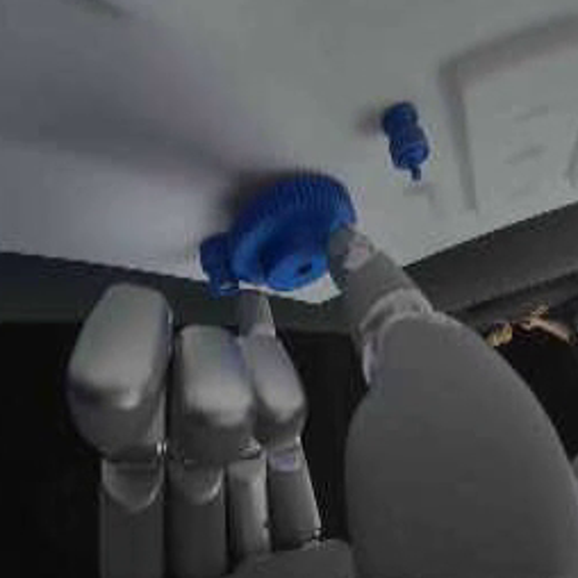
Hey, which is nearer the camera, the spot at (196, 190) or the spot at (219, 287)?
=> The spot at (196, 190).
Could you check which is nearer to the camera, the blue gear located at (281, 233) or the spot at (73, 201)?
=> The spot at (73, 201).
Give me the depth of the spot at (92, 271). Round it.
=> About 15 cm.
For this image, determine the depth of the spot at (362, 37). Round it.
=> About 7 cm.
From this vantage point, how far off is the spot at (199, 249)? Round it.
=> About 16 cm.
